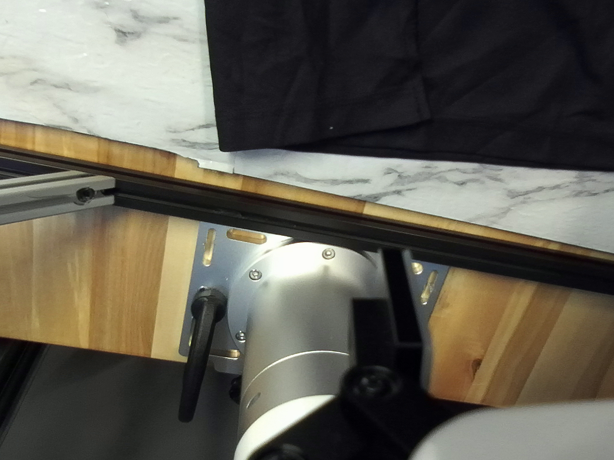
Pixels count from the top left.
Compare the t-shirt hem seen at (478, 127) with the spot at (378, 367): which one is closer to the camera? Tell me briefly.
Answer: Looks like the spot at (378, 367).
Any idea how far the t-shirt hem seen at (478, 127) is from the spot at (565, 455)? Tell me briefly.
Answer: approx 35.8 centimeters
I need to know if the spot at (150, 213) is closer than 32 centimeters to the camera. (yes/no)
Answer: No
